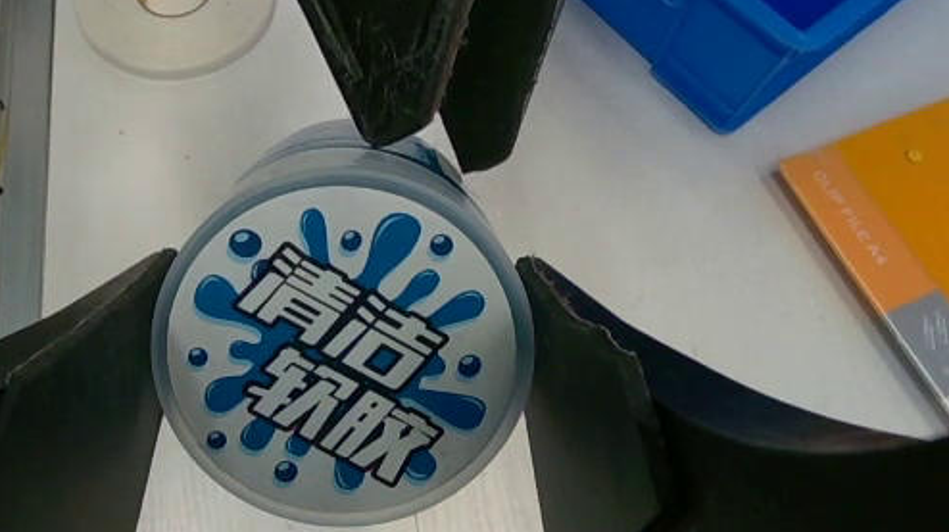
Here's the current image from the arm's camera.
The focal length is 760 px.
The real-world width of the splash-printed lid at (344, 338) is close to 0.06 metres.
